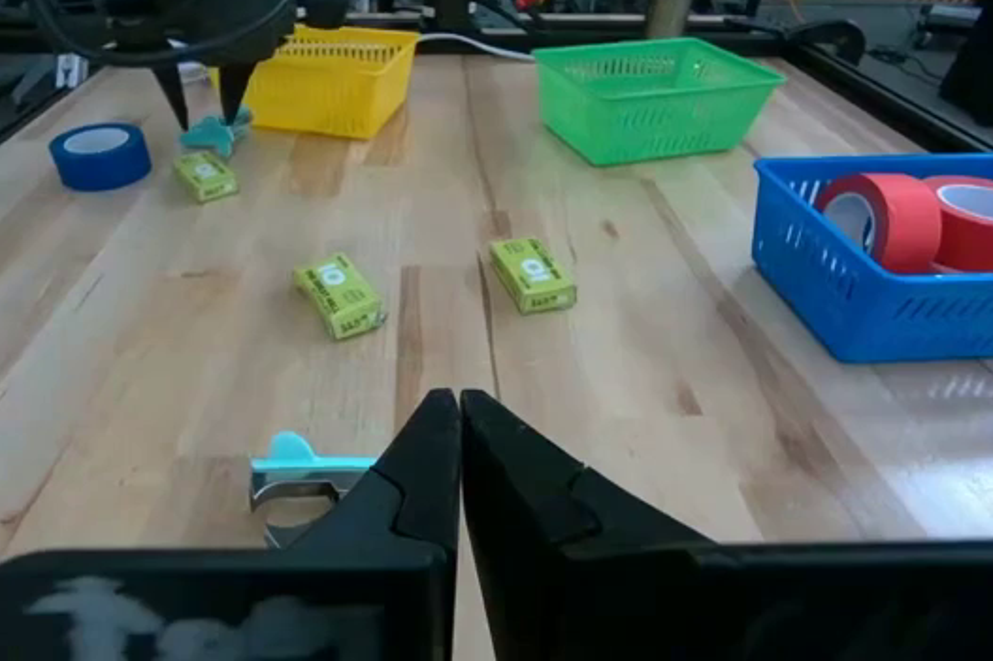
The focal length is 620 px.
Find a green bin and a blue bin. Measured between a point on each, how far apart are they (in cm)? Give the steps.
Green bin: pixel (660, 96), depth ≈ 41.3 cm
Blue bin: pixel (867, 294), depth ≈ 25.3 cm
Gap across the image ≈ 14.2 cm
Depth gap = 41.3 − 25.3 = 16.0 cm
Total distance = √(gap across the image² + depth gap²) = √(14.2² + 16.0²) = 21.4 cm
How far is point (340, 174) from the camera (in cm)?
43.6
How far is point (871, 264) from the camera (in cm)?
24.6
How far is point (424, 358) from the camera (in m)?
0.287
